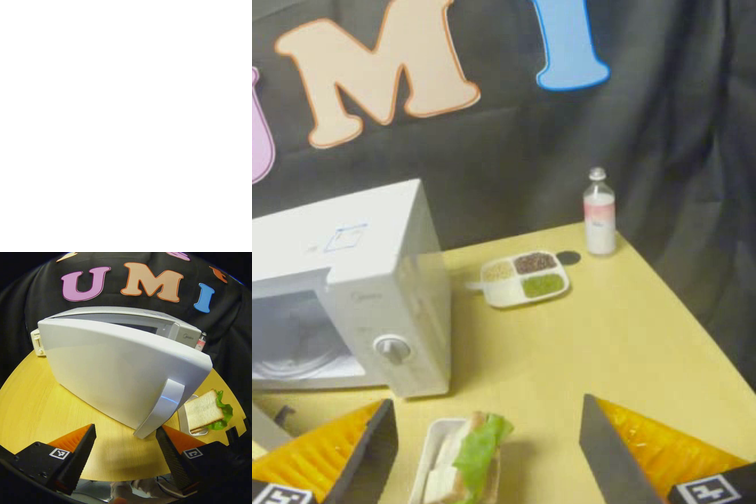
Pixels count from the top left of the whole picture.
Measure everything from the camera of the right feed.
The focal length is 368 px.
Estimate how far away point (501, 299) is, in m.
0.628
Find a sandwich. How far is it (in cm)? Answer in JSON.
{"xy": [468, 464], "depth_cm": 25.1}
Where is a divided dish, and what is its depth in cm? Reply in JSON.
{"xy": [525, 277], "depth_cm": 67.3}
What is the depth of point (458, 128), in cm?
71.7
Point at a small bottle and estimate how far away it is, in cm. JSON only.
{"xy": [599, 213], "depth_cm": 66.7}
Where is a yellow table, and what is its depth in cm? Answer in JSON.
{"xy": [619, 347], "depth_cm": 48.6}
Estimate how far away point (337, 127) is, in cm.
68.7
